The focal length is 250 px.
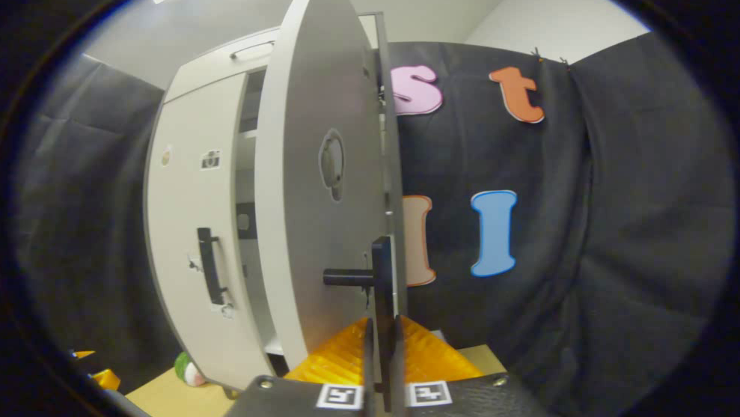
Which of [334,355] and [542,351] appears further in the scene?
[542,351]

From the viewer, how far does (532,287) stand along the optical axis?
670 mm

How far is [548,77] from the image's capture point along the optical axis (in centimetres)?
61.4

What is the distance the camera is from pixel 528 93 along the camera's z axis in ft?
2.101

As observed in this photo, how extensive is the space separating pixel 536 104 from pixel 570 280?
765 mm

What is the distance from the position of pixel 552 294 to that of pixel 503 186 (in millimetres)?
522

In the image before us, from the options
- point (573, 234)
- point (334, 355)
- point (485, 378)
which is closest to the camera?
point (485, 378)

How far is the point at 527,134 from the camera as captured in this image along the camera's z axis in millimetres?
650

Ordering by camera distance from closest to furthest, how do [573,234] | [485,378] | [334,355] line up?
[485,378] < [334,355] < [573,234]

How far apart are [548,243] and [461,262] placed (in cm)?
33.4

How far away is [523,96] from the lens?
644 mm

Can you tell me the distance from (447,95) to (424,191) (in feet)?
1.243

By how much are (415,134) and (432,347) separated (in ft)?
2.332

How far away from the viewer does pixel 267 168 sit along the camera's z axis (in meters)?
0.102

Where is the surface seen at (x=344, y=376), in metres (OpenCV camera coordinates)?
(-0.011, 0.075, 0.072)

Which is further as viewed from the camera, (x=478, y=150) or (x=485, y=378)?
(x=478, y=150)

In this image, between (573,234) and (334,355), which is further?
(573,234)

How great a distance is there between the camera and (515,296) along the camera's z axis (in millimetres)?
683

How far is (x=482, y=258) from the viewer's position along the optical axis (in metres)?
0.694

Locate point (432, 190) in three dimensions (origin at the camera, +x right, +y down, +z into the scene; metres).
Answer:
(0.188, -0.063, 0.708)

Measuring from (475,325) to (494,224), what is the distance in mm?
425

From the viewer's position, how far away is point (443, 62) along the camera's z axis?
26.84 inches

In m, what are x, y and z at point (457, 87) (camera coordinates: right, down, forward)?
(0.288, -0.469, 0.677)
